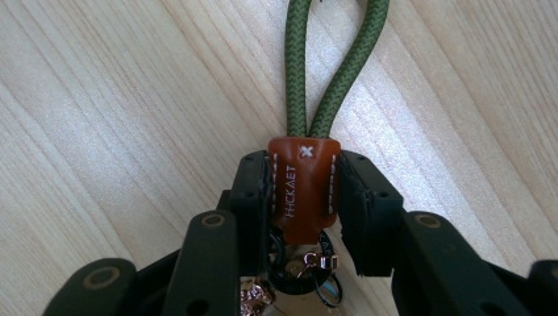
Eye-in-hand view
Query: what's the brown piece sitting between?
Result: the two black gripper fingers
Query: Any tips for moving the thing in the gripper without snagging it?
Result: Keep a gentle, steady grip on the brown piece and move slowly so the loose cord loop doesn't catch on anything.
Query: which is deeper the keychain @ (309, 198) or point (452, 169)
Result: point (452, 169)
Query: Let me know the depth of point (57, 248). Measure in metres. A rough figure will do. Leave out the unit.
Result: 0.12
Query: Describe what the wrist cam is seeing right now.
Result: A black two-finger gripper is closed around a reddish-brown piece with white lettering, and a green braided cord loops out of it toward the top of the frame. Some shiny metallic bits and a dark ring show below it, between the fingers. The background is a pale wood-grain surface.
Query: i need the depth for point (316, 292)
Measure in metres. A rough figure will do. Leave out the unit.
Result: 0.11
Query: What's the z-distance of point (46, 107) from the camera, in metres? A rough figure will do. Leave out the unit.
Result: 0.11
